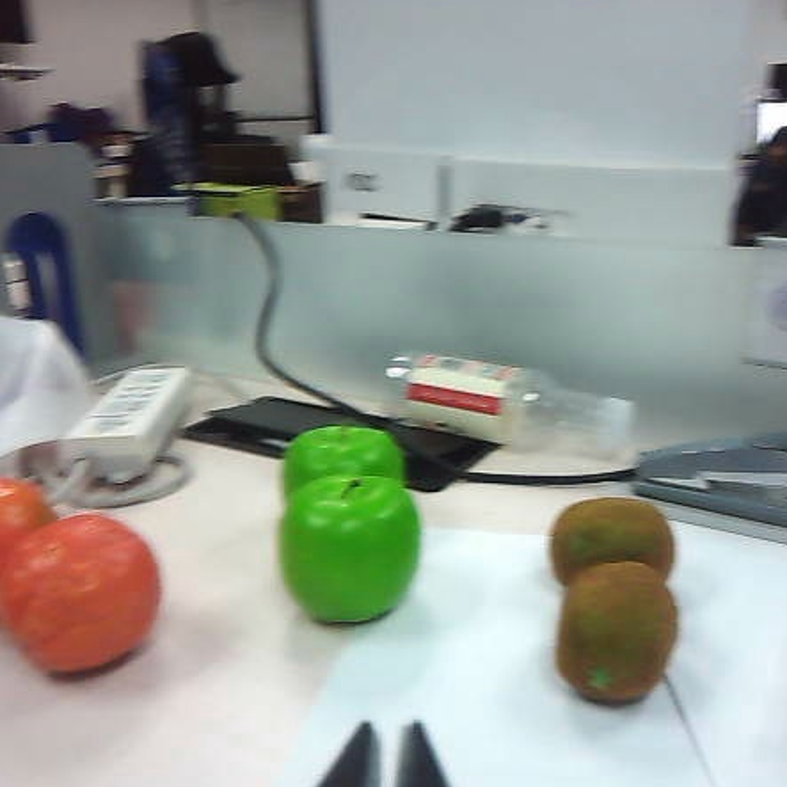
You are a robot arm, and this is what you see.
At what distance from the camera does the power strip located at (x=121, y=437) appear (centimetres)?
around 59.1 cm
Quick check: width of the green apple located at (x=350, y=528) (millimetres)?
around 72 mm
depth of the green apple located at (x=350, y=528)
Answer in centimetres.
around 41.1 cm
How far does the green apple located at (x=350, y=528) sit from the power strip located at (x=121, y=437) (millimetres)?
around 267 mm
